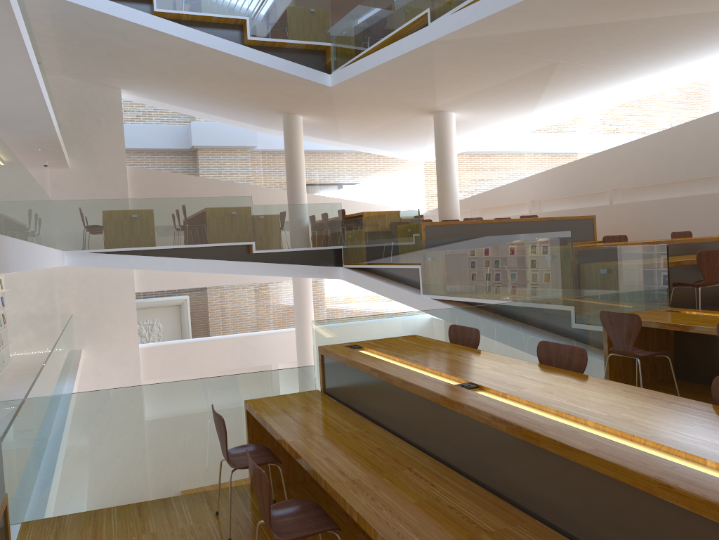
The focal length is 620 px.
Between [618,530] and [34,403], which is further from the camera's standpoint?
[34,403]

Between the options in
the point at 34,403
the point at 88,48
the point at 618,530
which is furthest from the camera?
the point at 88,48

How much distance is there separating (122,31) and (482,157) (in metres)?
8.05

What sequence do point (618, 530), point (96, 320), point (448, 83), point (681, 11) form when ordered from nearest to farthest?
point (618, 530)
point (681, 11)
point (448, 83)
point (96, 320)

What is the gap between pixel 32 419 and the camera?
12.7ft

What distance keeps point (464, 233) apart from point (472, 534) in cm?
729

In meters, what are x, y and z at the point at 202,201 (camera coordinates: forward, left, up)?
(10.19, 2.57, 1.12)

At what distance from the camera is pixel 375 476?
266cm

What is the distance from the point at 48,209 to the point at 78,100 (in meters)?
6.05

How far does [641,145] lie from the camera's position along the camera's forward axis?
33.0 ft

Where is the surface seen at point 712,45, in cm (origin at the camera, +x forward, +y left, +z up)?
(818, -464, 295)

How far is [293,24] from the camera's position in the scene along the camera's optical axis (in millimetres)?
10756

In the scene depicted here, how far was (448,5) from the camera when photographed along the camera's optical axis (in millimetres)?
7893

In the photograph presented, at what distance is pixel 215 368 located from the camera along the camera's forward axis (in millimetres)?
14722

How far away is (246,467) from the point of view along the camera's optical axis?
137 inches

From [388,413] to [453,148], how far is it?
31.6ft

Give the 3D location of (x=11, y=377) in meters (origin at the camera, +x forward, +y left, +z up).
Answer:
(10.52, 5.88, -1.81)

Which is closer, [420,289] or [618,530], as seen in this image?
[618,530]

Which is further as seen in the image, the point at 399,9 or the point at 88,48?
the point at 88,48

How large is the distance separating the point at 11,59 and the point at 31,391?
10.6ft

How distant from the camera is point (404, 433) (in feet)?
10.3

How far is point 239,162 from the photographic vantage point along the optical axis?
15.1m

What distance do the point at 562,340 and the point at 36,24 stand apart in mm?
10104
